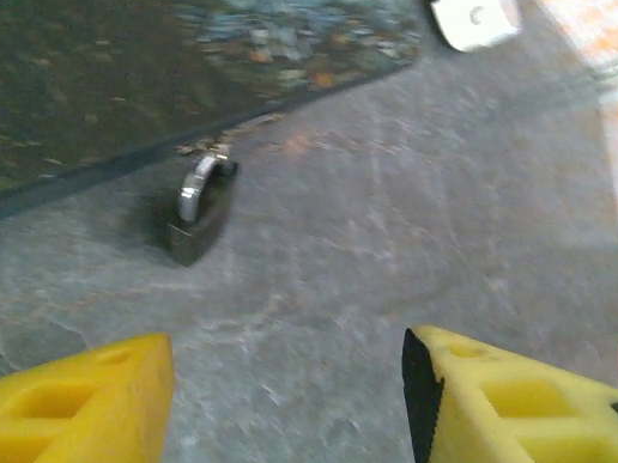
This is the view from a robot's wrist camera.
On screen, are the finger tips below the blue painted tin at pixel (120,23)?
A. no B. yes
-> B
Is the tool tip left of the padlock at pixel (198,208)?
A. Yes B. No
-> B
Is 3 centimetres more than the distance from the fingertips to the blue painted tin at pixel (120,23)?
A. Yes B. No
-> B
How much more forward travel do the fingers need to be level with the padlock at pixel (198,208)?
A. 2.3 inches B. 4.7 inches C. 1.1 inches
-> A
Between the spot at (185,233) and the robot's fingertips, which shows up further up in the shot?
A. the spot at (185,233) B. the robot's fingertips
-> A
